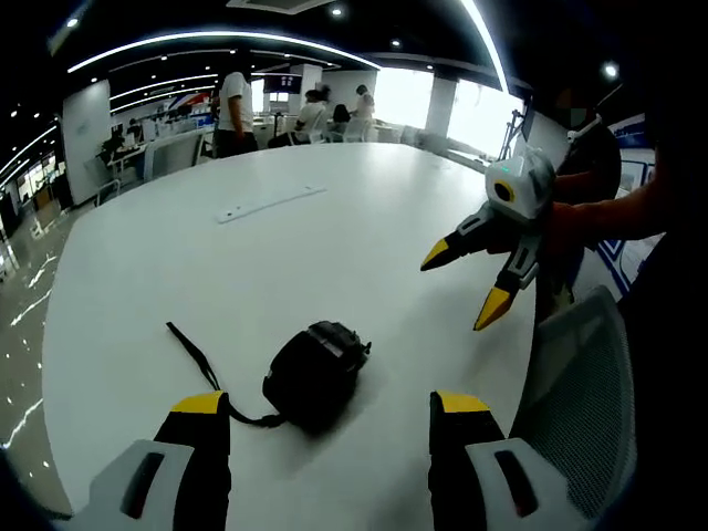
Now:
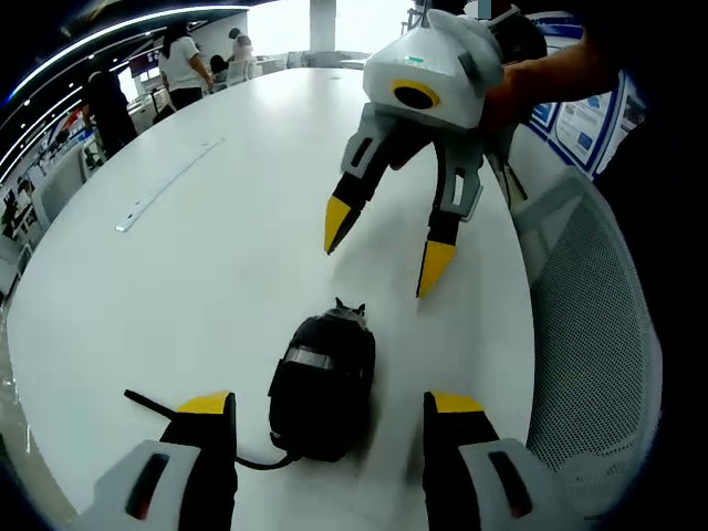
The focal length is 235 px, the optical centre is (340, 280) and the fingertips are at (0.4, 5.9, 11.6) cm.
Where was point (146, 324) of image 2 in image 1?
[211, 291]
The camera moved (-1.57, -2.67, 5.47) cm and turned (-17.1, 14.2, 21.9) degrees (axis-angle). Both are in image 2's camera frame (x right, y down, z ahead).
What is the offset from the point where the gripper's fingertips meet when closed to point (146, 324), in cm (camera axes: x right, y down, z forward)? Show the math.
Same point in image 1: (211, 291)
Lens distortion: too large to triangulate
Estimated depth ~ 20.1 cm
Right of the camera ~ -22.7 cm
Down from the camera ~ 5.1 cm
Offset = (right, down, depth) - fingertips = (-22.7, 5.1, 20.1) - (0.4, 5.9, 11.6) = (-23.1, -0.8, 8.5) cm
If I closed now, would that point be between the fingertips? no
